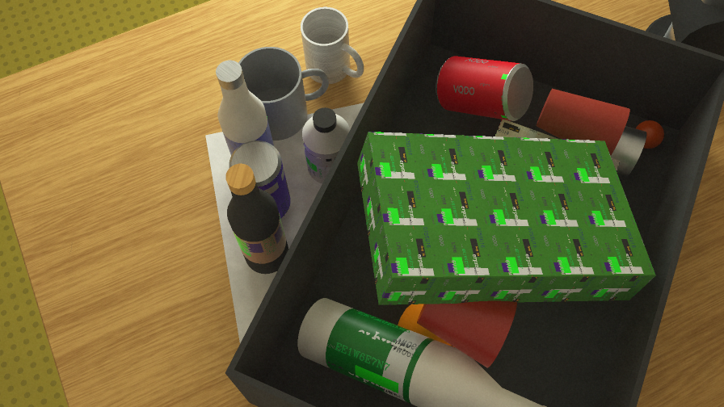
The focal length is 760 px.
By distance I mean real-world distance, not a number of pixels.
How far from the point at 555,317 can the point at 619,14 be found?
0.51 metres

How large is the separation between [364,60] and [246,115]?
11.54 inches

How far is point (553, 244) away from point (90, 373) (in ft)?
1.95

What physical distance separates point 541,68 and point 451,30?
14.3 cm

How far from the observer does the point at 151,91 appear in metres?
1.14

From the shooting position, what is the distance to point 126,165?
108.8 cm

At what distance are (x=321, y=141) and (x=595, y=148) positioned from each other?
1.114 feet

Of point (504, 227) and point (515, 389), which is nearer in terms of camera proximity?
point (504, 227)

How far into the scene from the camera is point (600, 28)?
98.6 centimetres

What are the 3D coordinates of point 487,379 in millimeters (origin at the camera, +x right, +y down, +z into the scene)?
(135, 189, 815)

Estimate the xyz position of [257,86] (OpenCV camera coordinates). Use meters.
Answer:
(-0.153, -0.171, 1.113)

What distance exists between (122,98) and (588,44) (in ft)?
2.22

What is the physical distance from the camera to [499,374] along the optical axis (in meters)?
0.95

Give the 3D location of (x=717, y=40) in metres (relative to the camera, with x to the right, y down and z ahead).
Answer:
(0.475, -0.218, 1.015)

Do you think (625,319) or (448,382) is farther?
(625,319)

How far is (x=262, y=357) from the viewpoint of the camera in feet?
2.92

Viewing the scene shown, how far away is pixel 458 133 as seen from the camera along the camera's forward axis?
1099 millimetres

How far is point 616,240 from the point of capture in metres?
0.82

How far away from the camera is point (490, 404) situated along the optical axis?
2.630ft

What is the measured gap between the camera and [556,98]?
3.074 ft
